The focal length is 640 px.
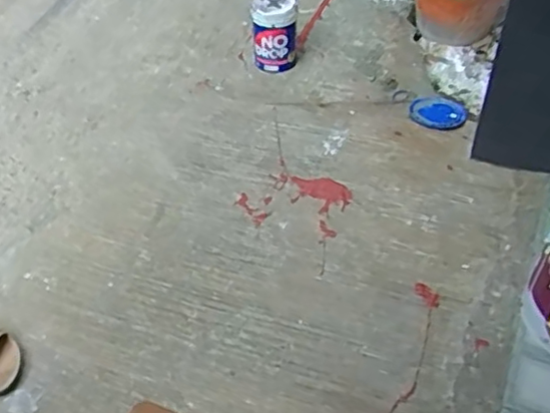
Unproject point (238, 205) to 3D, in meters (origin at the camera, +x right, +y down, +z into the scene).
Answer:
(-0.069, -0.001, 1.204)

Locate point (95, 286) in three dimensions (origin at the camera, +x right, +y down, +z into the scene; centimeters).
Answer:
(-30.8, 13.6, 109.3)

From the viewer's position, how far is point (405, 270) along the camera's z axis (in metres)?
1.091

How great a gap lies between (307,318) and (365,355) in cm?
10.9

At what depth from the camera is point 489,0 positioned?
5.114ft

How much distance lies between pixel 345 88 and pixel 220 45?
37.5cm

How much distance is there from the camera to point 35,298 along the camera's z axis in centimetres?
108.1

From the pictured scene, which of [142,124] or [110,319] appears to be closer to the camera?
[110,319]

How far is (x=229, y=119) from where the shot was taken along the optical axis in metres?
1.386

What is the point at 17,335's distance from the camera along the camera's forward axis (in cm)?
101.5

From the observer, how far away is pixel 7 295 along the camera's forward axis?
108.7 cm

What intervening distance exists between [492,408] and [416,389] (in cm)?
10.5

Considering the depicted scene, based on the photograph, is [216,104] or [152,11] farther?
[152,11]

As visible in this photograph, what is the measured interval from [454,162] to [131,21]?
3.210 ft

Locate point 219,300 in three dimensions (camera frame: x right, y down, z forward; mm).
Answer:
(-92, 155, 1064)

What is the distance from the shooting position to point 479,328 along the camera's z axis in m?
1.006

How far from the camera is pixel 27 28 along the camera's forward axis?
1.659m

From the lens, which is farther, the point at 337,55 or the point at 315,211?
the point at 337,55

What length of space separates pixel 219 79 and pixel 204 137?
0.730ft

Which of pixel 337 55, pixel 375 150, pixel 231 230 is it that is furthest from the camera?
pixel 337 55

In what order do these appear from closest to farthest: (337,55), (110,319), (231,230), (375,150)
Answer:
(110,319) < (231,230) < (375,150) < (337,55)

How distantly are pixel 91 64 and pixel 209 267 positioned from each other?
732 millimetres

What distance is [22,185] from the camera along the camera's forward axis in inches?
49.93
